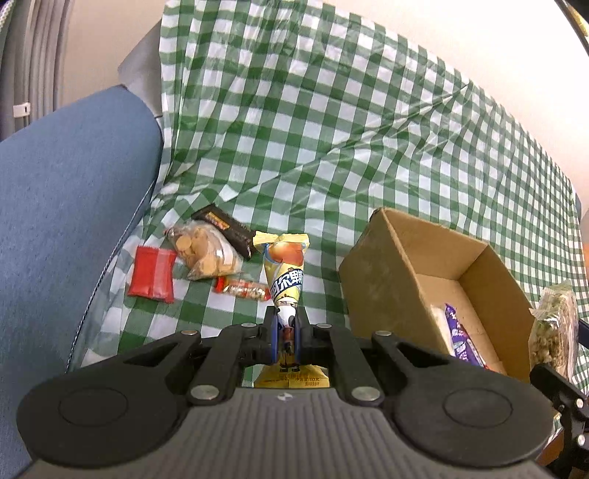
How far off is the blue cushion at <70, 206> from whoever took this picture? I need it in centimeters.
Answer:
17.7 cm
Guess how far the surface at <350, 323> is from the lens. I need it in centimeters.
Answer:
36.3 cm
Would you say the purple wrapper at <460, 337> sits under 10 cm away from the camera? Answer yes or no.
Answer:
no
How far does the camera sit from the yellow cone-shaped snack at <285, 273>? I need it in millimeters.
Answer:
153 mm
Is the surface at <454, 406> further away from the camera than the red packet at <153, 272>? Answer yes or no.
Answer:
no
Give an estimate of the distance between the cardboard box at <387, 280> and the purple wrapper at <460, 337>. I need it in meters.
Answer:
0.156 m
